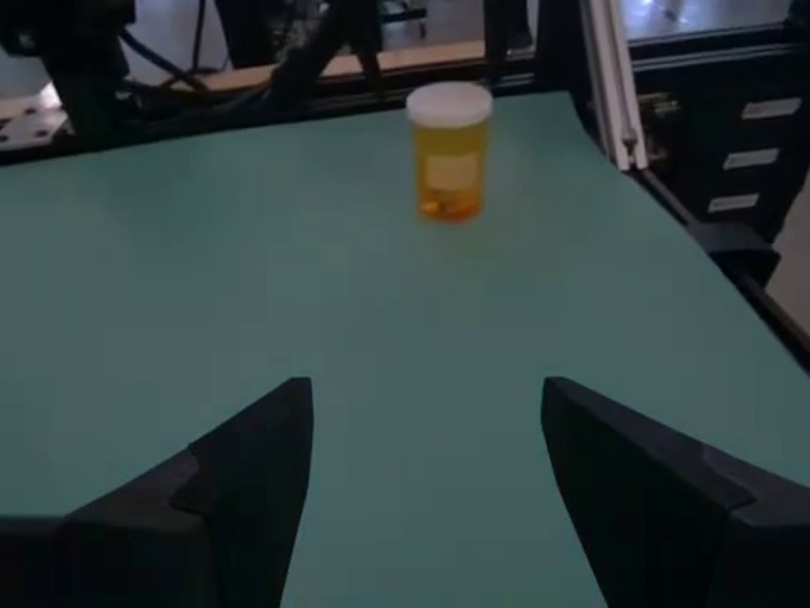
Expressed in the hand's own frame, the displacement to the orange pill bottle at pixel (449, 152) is 0.026 metres to the right, 0.035 metres up and 0.199 metres forward.
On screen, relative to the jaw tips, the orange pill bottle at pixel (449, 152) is higher.
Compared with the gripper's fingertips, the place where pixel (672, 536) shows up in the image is lower.
